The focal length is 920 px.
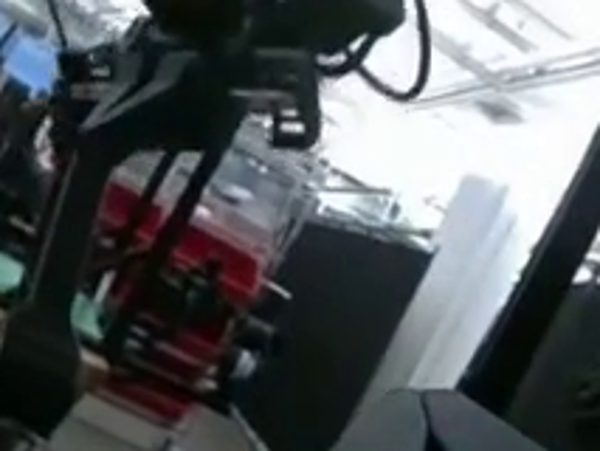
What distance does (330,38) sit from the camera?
0.582m

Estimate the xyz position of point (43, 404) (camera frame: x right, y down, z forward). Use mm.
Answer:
(-194, 136, 694)

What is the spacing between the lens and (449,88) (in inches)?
192.57

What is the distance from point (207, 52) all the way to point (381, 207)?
446.8cm

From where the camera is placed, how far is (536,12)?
4.318m

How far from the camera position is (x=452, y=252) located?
4460 millimetres

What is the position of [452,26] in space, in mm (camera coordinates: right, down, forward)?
(778, -1008, 4676)

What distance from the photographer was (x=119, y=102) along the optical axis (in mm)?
543

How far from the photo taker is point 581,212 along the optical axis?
789 mm

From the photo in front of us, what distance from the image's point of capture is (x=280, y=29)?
23.07 inches

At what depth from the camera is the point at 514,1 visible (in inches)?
174.13

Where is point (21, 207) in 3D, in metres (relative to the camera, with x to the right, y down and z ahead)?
(-0.559, -0.035, 1.868)

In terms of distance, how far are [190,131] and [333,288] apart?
4.428 metres

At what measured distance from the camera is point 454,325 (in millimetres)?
4267
